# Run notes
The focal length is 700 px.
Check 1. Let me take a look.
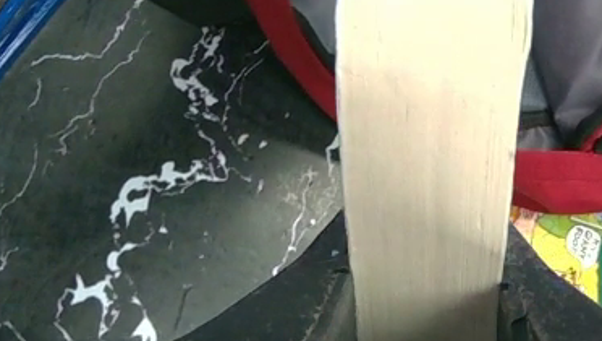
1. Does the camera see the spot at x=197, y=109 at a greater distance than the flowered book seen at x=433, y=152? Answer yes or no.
yes
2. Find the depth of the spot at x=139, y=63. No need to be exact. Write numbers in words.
three hundred ninety-eight millimetres
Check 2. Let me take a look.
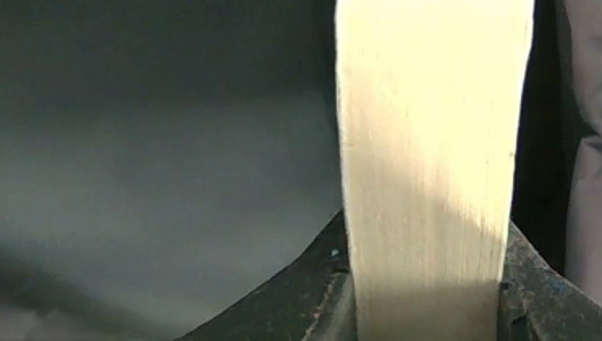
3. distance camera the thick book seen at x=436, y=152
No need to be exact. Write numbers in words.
eighty-nine millimetres
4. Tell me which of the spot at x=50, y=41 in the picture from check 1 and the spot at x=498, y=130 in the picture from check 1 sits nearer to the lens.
the spot at x=498, y=130 in the picture from check 1
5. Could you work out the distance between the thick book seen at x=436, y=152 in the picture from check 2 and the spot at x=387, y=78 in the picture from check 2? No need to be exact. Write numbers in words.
twelve millimetres
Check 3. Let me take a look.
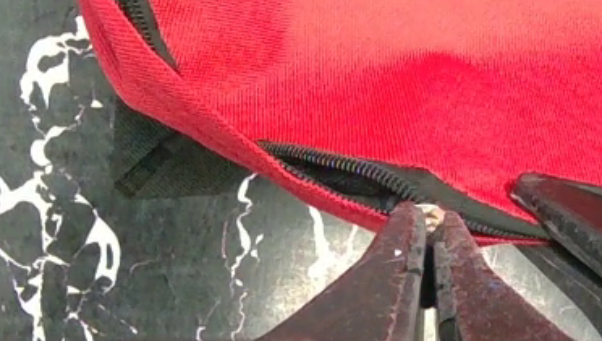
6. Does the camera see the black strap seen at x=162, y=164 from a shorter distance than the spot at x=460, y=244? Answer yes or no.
no
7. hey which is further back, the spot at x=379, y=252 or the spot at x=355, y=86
the spot at x=355, y=86
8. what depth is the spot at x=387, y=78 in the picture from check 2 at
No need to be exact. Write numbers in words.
eighty-six millimetres
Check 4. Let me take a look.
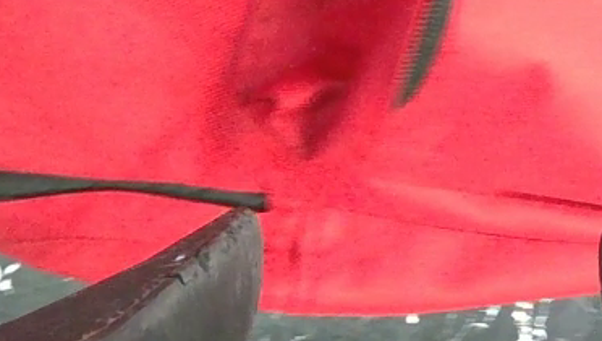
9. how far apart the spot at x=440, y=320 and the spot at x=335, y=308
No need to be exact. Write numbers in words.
ninety-one millimetres
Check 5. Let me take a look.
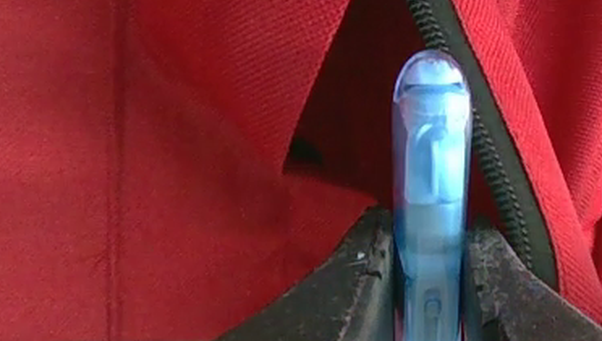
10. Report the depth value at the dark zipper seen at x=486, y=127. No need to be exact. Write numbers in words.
one hundred twenty-five millimetres
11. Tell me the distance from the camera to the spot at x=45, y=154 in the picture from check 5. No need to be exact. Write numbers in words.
one hundred eighty millimetres
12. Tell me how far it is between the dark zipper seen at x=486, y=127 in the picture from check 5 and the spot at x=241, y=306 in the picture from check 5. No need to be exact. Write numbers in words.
ninety-three millimetres
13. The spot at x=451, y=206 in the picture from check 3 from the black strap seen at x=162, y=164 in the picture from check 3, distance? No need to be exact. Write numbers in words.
one hundred fifty-one millimetres
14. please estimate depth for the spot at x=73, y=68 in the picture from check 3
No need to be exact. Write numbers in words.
two hundred ninety-six millimetres
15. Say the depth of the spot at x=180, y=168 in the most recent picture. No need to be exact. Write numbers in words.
one hundred eighty-seven millimetres
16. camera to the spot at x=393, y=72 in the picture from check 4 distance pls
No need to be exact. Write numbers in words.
one hundred seventy-seven millimetres
